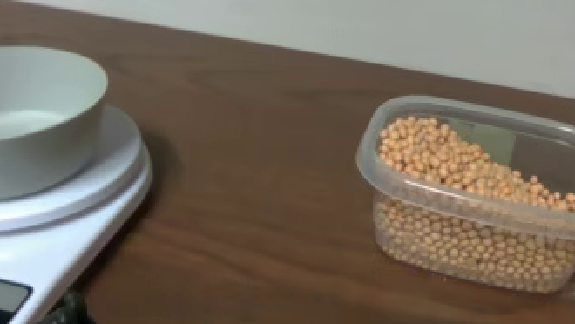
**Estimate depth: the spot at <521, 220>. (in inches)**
About 11.1 inches.

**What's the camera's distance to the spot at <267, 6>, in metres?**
About 0.620 metres.

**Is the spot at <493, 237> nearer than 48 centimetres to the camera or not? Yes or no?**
Yes.

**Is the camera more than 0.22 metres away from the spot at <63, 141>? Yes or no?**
Yes.

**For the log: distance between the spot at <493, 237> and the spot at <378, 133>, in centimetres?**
About 9.2 centimetres.

